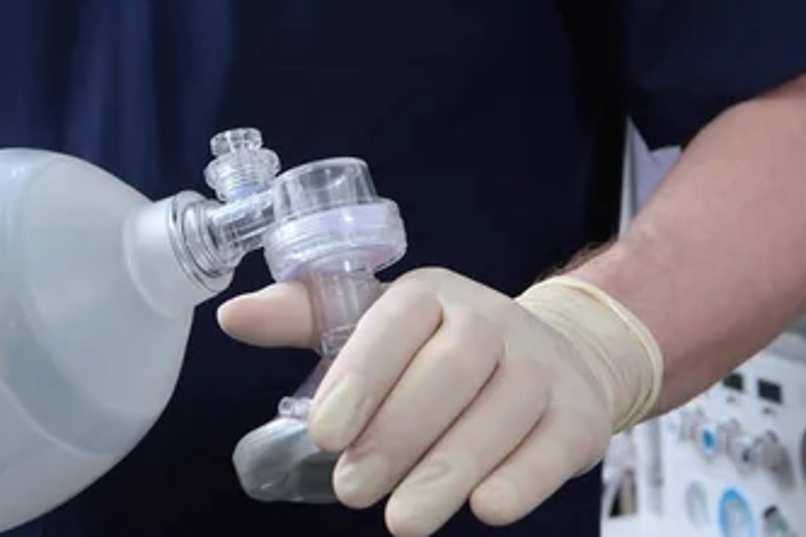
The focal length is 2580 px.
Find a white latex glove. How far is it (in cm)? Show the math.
Position in the image: (465, 390)
Opposite edges: (223, 327), (654, 390)
Apparent size = √((654 − 223)² + (390 − 327)²) = 436 px
Actual size ≈ 18.3 cm
Depth = focal length × actual size / apparent size = 2580 × 18.3 / 436 = 108.3 cm
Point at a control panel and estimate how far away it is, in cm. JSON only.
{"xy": [799, 492], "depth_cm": 171.3}
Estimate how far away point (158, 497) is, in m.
1.457
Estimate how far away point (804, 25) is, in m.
1.367
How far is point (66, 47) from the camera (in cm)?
148.3
